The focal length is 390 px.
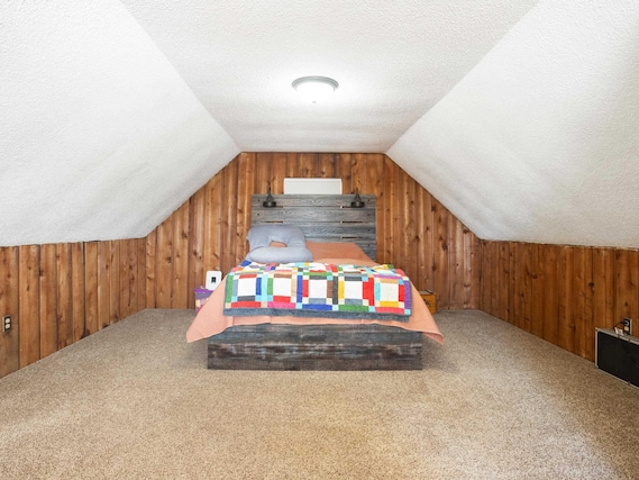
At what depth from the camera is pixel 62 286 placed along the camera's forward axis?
3069 millimetres

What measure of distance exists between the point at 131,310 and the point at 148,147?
7.27ft

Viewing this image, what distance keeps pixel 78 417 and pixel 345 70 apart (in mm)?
2398

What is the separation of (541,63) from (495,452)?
179 centimetres

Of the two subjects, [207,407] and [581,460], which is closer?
[581,460]

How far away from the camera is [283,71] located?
7.79ft

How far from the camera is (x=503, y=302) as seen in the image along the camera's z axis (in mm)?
4246

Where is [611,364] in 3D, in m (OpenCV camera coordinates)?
(1.88, 0.81, 2.57)

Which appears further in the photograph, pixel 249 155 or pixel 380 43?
pixel 249 155

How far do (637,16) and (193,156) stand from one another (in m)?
3.26

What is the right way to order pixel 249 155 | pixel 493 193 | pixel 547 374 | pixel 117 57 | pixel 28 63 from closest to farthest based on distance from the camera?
pixel 28 63 < pixel 117 57 < pixel 547 374 < pixel 493 193 < pixel 249 155

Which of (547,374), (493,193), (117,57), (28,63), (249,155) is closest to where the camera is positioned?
(28,63)

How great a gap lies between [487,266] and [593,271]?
1650 mm

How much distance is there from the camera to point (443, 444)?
5.66 ft

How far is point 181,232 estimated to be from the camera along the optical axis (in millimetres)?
4625

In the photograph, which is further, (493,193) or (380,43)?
(493,193)

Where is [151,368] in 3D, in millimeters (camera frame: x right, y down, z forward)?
(-1149, 872, 2599)

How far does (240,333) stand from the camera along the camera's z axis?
102 inches

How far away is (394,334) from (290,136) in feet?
7.47

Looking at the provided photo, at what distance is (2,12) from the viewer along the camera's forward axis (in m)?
1.30

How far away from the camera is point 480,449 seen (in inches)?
66.7

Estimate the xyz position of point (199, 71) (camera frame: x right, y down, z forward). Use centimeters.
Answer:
(-73, -103, 234)

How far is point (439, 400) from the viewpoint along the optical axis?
7.12 feet
